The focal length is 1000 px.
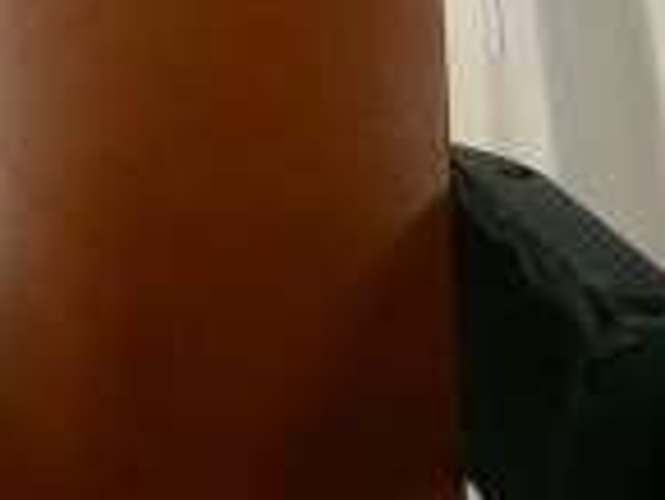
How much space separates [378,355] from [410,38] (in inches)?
1.03

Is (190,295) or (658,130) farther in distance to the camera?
(658,130)

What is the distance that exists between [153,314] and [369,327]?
0.017m

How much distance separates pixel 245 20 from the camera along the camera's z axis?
0.269 feet

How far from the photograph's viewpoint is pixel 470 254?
3.38 inches

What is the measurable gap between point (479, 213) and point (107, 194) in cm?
3.0

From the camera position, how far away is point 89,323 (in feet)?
0.250

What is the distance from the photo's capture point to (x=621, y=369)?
0.072 meters

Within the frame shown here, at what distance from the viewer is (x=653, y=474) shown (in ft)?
0.254

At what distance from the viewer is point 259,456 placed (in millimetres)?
80

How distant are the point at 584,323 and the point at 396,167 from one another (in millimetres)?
20

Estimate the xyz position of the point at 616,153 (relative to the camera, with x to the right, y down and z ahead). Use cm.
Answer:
(5.7, -2.1, 22.7)

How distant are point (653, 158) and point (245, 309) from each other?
6.12 inches

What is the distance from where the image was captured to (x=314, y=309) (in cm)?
8.2

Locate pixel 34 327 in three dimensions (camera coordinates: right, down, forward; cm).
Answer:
(-2.3, 0.6, 7.5)

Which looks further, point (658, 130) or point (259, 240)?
point (658, 130)

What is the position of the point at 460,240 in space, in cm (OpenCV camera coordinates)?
(1.0, -0.1, 8.7)

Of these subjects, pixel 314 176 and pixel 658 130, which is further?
pixel 658 130

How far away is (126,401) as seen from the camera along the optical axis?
7.7 cm

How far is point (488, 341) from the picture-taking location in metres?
0.083

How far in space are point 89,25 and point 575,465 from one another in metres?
0.048
